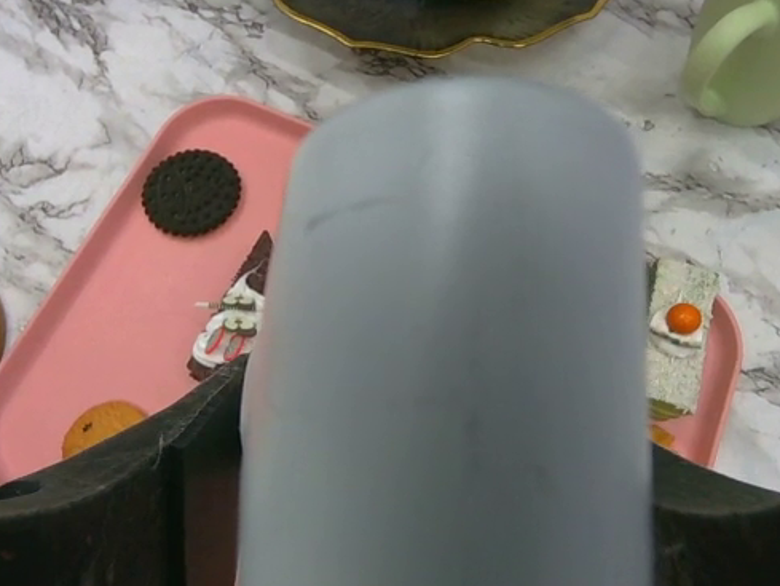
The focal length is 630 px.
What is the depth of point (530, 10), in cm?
34.2
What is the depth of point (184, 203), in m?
0.314
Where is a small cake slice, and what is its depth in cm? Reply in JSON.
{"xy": [685, 288], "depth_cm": 26.8}
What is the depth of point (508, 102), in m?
0.095
